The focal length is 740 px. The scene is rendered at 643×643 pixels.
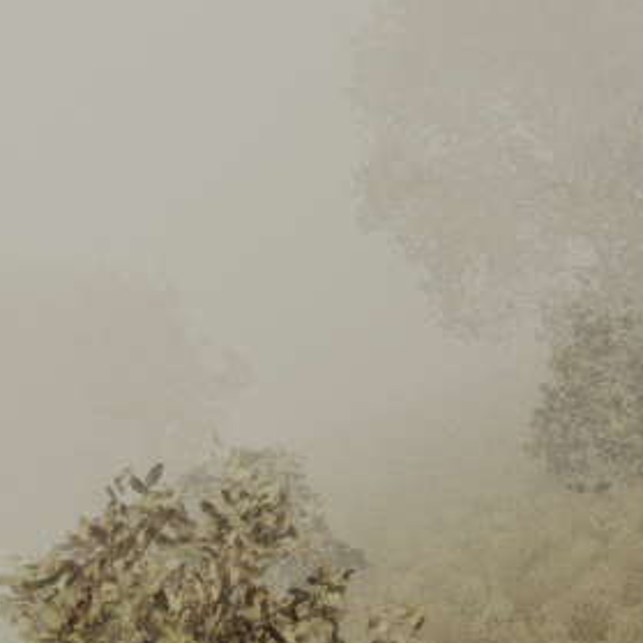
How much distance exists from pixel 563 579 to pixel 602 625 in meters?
1.36

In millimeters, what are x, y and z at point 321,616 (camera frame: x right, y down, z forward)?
(4, 2447, 5796)

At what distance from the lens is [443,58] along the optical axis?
81.3ft

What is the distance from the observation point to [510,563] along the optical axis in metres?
11.1

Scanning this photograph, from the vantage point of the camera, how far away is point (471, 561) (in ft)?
39.8

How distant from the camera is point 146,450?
31.7 metres

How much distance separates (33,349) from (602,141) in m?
24.4

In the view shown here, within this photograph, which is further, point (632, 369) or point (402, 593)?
point (632, 369)

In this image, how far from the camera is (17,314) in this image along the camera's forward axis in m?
34.0

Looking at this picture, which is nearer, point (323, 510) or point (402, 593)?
point (402, 593)

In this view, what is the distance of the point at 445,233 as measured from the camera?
82.5 ft

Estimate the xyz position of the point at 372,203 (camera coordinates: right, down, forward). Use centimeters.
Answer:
(176, -380, 2584)

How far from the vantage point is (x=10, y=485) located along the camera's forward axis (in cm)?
2969

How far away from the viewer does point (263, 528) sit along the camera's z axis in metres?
5.68

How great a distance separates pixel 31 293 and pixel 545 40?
87.4 feet

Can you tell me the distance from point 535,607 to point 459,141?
2153 centimetres

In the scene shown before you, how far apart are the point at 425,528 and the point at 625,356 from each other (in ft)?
19.7

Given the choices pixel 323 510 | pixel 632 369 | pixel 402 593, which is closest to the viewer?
pixel 402 593

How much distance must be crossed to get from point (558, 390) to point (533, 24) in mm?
12828

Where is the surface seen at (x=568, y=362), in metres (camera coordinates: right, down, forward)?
(4.34, 0.80, 12.90)

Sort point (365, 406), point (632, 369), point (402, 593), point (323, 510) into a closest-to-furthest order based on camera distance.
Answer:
point (402, 593) < point (632, 369) < point (323, 510) < point (365, 406)
